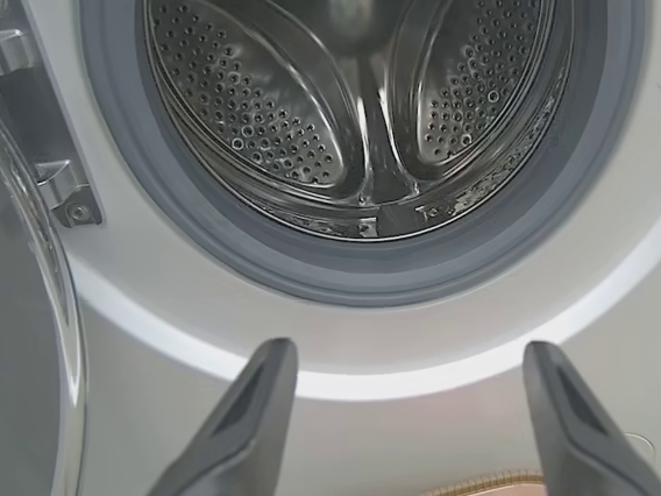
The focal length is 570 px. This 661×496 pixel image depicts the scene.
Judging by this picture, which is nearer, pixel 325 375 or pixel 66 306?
pixel 66 306

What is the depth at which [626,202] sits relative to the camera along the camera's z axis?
0.37 meters

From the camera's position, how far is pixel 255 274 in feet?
1.29

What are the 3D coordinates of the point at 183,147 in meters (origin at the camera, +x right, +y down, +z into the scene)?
(-0.087, -0.060, 0.371)

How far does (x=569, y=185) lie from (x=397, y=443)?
9.35 inches

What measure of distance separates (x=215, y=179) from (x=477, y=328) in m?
0.21

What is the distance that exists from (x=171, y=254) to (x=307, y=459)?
0.19 m

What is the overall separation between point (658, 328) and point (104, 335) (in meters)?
0.40

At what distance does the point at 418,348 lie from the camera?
422 mm

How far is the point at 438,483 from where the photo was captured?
0.47m

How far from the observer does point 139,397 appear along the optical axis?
41.9cm

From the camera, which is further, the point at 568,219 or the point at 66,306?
the point at 568,219

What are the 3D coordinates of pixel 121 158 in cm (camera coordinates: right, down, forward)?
(-12.1, -5.1, 36.4)

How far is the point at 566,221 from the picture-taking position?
0.38m

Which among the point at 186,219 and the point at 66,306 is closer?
the point at 66,306

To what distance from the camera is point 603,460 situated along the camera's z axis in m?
0.07

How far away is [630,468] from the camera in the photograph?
0.213ft

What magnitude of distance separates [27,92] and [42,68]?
0.050 feet

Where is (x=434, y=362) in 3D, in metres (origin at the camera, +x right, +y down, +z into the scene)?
(0.079, 0.088, 0.425)

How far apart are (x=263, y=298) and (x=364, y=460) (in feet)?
0.53

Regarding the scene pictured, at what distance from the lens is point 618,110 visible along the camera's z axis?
0.34m
